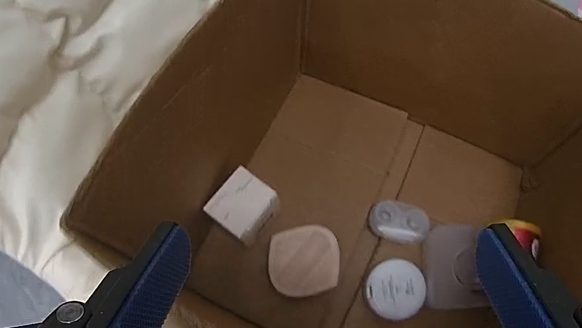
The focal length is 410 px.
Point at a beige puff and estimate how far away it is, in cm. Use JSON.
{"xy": [303, 259], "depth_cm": 34.4}
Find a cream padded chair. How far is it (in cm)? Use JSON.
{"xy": [56, 16], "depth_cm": 28.7}
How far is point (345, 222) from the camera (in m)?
0.38
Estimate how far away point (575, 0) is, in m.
1.10
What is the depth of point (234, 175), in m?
0.35
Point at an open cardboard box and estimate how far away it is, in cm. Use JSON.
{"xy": [467, 16], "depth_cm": 30.5}
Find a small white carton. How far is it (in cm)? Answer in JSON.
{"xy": [242, 203], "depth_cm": 33.2}
